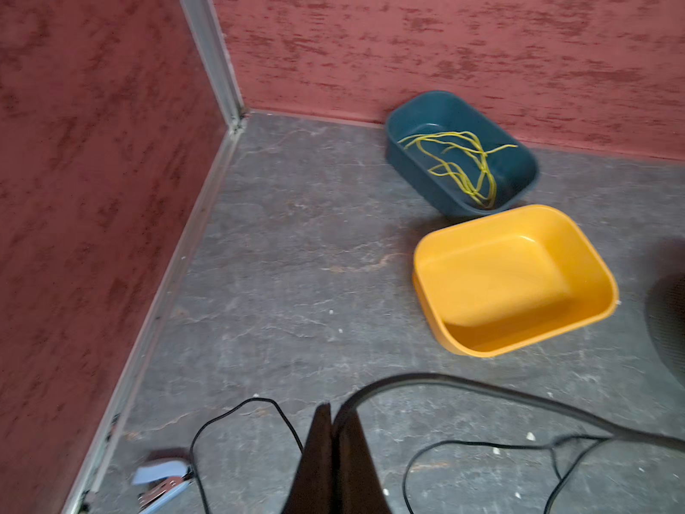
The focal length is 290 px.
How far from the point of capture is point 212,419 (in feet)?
1.204

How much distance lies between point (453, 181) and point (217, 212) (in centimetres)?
41.0

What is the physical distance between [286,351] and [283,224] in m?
0.195

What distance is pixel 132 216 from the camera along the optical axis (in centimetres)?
40.6

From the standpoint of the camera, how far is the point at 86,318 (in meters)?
0.354

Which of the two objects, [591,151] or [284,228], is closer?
[284,228]

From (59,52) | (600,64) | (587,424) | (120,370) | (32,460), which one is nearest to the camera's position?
(59,52)

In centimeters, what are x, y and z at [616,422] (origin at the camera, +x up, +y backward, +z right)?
(-19.6, -37.9, 34.7)

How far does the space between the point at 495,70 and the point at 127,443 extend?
0.743 meters

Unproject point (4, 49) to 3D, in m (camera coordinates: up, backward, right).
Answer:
(0.168, -0.240, -0.294)

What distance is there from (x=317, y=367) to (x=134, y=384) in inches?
9.72

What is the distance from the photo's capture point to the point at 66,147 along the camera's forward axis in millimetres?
301

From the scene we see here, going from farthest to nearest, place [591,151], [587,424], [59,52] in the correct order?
[591,151]
[587,424]
[59,52]

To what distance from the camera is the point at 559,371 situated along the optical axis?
0.402 m

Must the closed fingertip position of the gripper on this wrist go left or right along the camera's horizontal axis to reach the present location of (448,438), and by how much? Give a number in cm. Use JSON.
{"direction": "right", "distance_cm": 13.4}

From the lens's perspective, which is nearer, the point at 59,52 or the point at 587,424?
the point at 59,52

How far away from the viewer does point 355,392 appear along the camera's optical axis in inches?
14.97

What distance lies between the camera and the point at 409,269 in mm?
458

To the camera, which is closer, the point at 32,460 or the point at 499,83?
the point at 32,460

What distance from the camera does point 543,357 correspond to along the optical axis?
40.8 cm

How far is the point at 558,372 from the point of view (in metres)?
0.402

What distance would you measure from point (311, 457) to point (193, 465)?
37.5cm

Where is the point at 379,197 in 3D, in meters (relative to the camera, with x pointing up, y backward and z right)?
(0.099, -0.514, 0.063)

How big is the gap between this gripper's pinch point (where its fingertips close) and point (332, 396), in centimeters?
31.2

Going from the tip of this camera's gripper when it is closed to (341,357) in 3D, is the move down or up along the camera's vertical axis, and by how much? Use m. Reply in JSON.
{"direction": "down", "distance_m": 0.080}

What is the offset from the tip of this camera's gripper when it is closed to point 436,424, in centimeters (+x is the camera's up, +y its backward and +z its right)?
(-14.8, -27.8, 12.2)

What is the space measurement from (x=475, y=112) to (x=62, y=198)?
1.972ft
